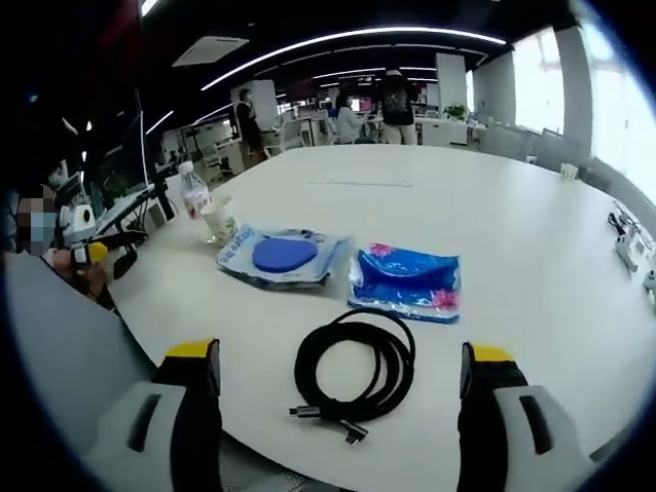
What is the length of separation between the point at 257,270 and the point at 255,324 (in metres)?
0.09

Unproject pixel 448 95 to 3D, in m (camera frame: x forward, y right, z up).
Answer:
(3.638, 2.814, 3.629)

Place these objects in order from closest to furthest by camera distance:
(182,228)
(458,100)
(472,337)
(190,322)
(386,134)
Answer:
(472,337), (190,322), (182,228), (386,134), (458,100)

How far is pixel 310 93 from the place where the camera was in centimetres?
308.4

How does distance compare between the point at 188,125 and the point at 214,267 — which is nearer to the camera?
the point at 214,267

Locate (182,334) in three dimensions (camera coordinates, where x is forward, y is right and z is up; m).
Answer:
(0.230, -0.200, -0.119)

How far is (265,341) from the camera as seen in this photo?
0.22m

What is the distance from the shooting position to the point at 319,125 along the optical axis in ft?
11.24

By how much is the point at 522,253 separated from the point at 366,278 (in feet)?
0.91

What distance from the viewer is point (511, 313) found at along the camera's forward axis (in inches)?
7.08

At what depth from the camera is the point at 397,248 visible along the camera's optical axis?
0.992ft

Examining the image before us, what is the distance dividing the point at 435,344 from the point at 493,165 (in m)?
0.82

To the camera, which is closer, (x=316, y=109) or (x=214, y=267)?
(x=214, y=267)

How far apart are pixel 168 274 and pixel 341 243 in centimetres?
35.0

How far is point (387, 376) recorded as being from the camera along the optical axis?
163 millimetres

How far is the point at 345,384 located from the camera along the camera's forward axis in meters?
0.17

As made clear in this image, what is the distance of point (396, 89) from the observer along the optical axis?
1.99 metres

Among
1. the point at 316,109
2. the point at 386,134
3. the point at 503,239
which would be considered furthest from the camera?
the point at 316,109

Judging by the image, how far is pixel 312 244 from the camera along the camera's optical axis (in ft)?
1.09

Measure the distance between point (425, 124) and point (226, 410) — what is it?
3.22 m

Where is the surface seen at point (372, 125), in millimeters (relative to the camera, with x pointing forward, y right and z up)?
(3000, 685, 1899)

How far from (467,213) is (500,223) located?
0.07 meters

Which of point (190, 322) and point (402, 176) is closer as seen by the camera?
point (190, 322)
